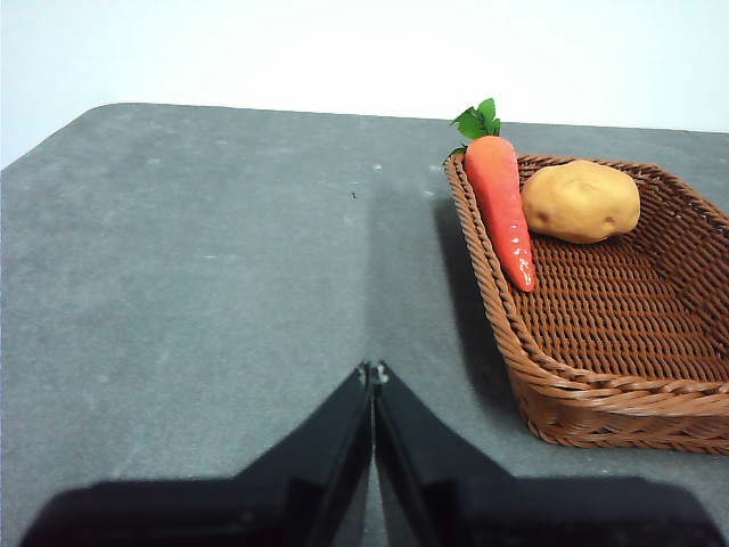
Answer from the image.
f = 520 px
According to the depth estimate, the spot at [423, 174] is 558 millimeters from the camera.
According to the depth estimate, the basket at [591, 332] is 326 millimeters from the camera.
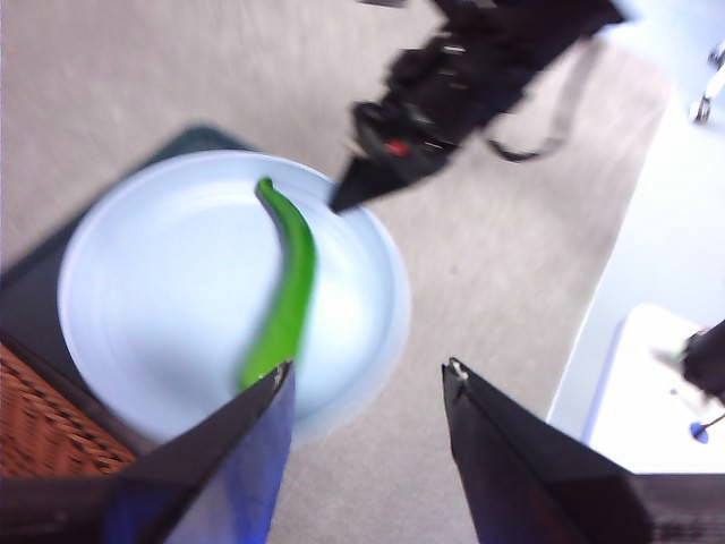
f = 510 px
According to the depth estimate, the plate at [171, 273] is 354 millimeters from the camera.
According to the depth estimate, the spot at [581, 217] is 555 millimeters from the camera.
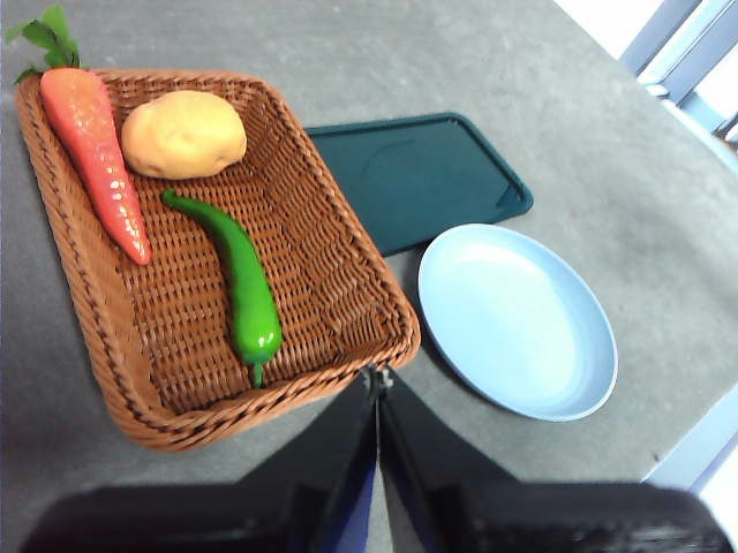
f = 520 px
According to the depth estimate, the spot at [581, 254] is 590 millimeters from the camera.
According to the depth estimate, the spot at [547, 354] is 476 millimeters from the camera.
